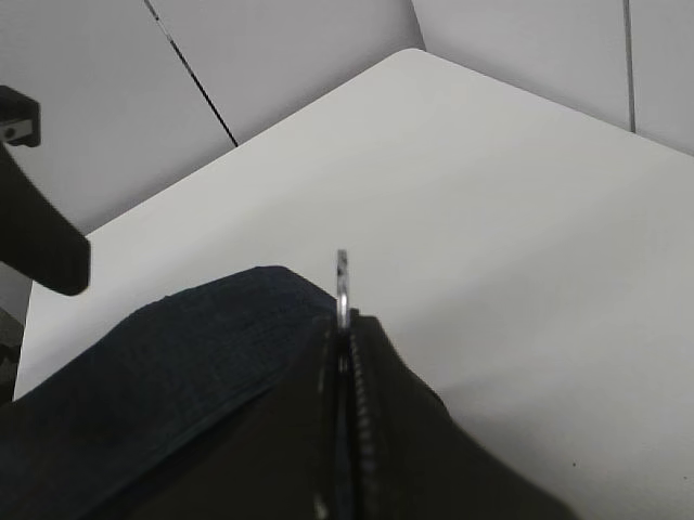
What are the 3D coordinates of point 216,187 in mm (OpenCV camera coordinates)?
(-187, -74, 747)

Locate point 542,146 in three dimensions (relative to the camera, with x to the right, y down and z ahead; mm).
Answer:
(191, -93, 528)

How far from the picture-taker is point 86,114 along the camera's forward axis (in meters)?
0.703

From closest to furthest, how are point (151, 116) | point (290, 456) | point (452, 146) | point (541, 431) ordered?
1. point (290, 456)
2. point (541, 431)
3. point (452, 146)
4. point (151, 116)

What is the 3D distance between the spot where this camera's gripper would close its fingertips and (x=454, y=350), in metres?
0.279

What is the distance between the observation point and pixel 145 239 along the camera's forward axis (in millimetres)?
710

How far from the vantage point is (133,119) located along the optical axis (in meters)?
0.731

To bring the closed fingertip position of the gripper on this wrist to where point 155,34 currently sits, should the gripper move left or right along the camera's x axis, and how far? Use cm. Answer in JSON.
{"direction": "left", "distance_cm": 24.7}

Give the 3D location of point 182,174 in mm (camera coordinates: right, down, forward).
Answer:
(-252, -99, 808)

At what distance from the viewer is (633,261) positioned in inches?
15.09

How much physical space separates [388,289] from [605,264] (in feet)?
0.553

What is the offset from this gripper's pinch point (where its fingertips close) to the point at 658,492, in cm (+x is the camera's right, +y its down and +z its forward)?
(15.5, 10.0, 14.5)

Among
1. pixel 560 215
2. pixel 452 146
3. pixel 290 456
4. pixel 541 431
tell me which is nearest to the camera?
pixel 290 456

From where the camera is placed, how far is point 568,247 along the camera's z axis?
41.7 centimetres

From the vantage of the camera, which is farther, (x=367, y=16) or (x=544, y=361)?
(x=367, y=16)

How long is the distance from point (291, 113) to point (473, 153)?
1.175ft

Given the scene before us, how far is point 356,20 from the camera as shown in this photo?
0.792 meters

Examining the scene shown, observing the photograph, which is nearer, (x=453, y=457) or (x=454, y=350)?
(x=453, y=457)

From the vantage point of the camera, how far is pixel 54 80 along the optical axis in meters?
0.669

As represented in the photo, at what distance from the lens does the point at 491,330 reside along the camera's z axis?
384mm

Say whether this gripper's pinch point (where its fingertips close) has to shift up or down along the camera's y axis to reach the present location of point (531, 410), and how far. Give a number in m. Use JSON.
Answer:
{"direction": "down", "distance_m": 0.079}

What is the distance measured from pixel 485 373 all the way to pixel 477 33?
1.503ft

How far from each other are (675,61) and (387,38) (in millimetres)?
493

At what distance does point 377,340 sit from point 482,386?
27.6cm

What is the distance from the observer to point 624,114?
1.609 ft

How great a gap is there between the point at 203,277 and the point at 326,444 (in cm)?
53.7

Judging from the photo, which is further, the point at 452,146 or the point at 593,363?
the point at 452,146
